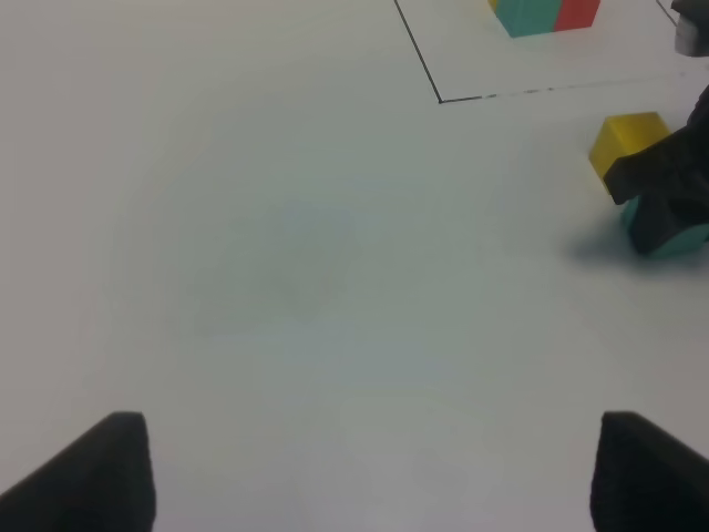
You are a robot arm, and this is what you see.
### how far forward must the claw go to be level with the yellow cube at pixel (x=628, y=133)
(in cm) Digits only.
36.4

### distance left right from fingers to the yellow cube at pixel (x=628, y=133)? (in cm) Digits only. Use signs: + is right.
+18.4

